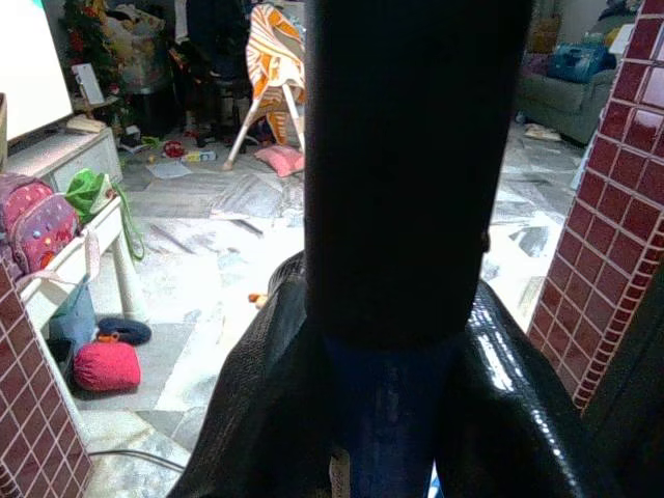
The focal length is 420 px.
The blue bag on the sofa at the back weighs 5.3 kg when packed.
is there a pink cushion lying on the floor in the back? Yes, there is.
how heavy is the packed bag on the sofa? 5.3 kg
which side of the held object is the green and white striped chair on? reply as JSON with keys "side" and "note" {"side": "left", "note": "the striped chair is orange and white, not green and white"}
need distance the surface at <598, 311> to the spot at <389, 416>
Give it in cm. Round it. 65
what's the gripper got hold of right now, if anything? It appears to be holding a long upright dark object, black at the top and dark blue lower down.
